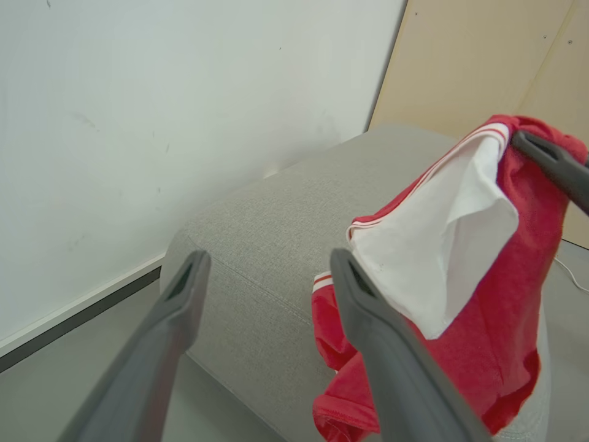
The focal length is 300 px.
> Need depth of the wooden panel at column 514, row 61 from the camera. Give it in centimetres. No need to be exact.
107
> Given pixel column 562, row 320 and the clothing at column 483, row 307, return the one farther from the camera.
pixel column 562, row 320
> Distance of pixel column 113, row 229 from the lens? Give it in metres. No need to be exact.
0.61
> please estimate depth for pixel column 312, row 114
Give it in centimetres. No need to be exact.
114
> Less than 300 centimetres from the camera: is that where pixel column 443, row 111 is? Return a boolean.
true
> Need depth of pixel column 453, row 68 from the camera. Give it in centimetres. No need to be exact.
115
